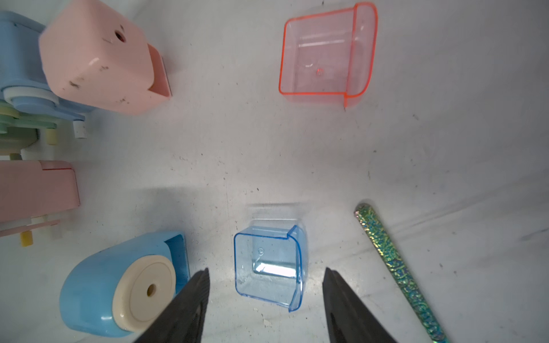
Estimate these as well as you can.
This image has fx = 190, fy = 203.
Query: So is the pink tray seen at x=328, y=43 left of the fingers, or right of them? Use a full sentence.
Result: With respect to the fingers, the pink tray seen at x=328, y=43 is located on the right.
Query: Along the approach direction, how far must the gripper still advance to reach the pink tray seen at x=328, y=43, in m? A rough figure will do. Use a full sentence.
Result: Measured along the approach axis, the fingertips are short of the pink tray seen at x=328, y=43 by 0.13 metres.
